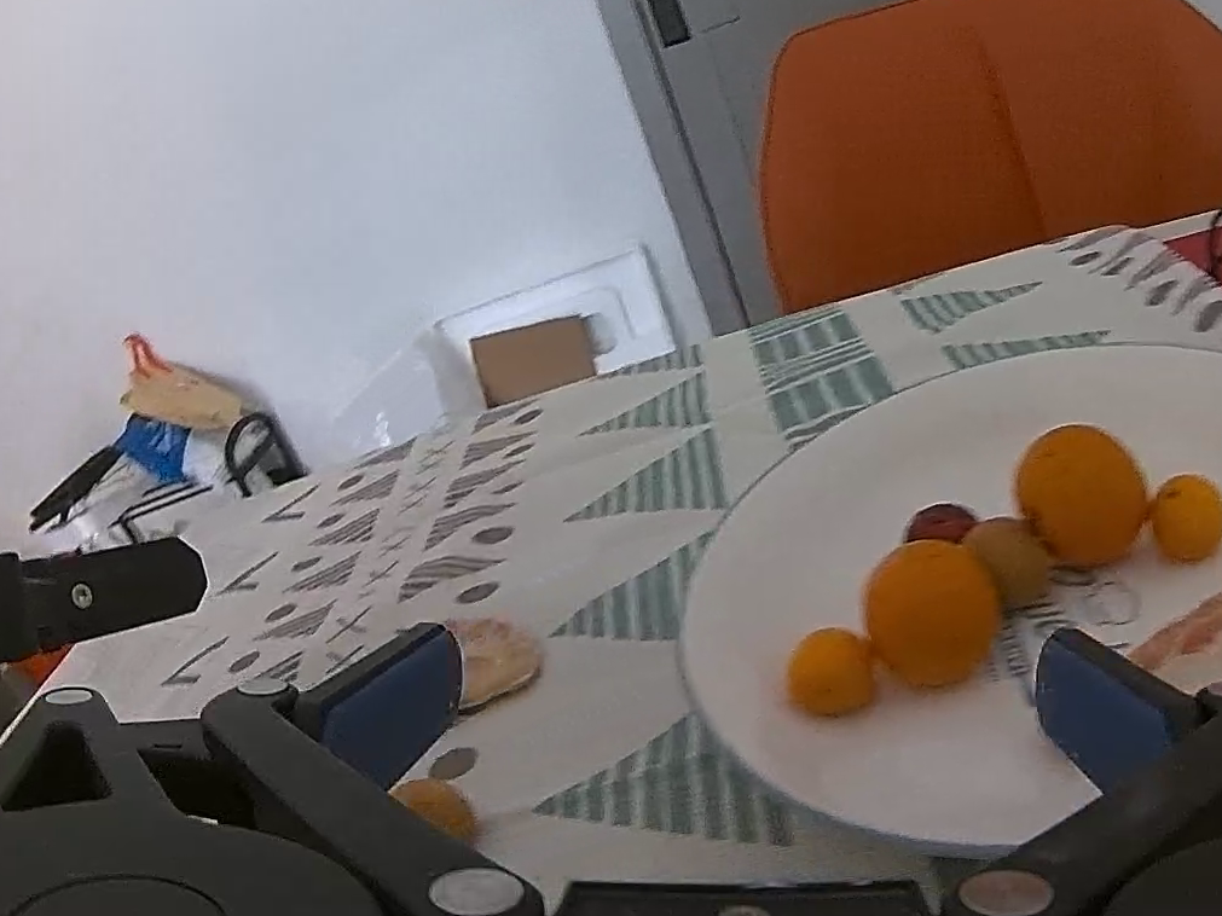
Measured across, the small orange located at (930, 598) comes to 3.7 cm.
When the white plate and the small round brownish fruit located at (1009, 549) are compared by distance to the camera, the closer is the white plate.
